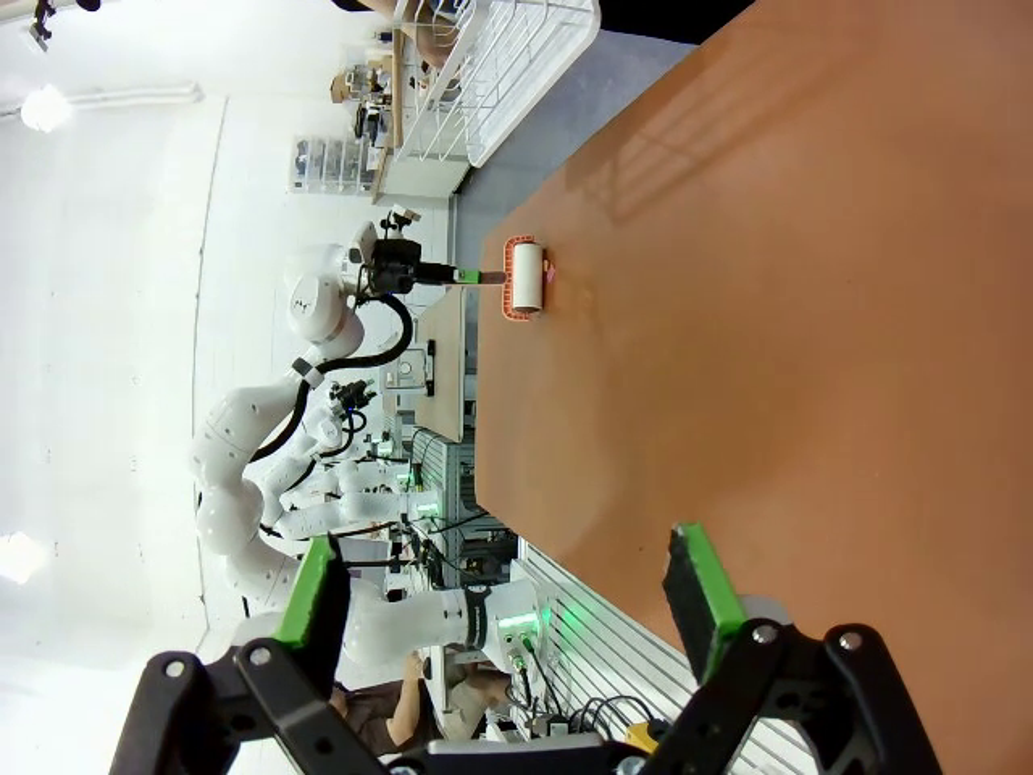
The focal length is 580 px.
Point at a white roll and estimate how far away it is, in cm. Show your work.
Position in the image: (525, 254)
Edge pixels: (527, 242), (527, 312)
Size in the image = 312 - 242 = 70 px
Real size ≈ 11.2 cm
Distance = focal length × real size / size in the image = 580 × 11.2 / 70 = 92.8 cm
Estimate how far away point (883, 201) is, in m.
0.32
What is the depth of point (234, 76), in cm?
286.7
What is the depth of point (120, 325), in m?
2.76
